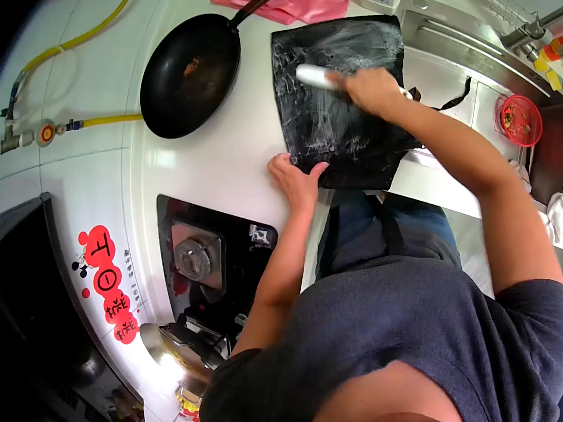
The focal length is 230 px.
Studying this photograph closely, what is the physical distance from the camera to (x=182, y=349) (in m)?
0.737

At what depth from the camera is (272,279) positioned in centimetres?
40.2

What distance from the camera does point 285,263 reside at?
1.342 ft

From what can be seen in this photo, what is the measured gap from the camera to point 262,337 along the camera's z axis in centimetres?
28.3

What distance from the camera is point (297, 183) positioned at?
0.436 meters

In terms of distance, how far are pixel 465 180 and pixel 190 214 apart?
100.4cm

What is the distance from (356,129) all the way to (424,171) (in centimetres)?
17.1

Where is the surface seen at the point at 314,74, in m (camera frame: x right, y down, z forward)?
(0.056, -0.273, 0.390)

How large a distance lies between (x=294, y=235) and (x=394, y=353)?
0.962 ft

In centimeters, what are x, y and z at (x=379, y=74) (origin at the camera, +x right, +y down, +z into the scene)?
(15.5, -23.1, 30.4)

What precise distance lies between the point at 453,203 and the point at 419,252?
18.7 cm

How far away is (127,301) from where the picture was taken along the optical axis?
0.670m

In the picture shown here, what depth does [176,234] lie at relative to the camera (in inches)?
25.33

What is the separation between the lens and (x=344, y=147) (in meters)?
0.434

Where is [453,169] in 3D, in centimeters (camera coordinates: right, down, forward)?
(23.7, -6.1, 24.7)

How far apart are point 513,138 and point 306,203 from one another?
74.3 centimetres

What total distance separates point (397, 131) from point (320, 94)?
178mm

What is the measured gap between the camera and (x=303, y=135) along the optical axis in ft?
1.521
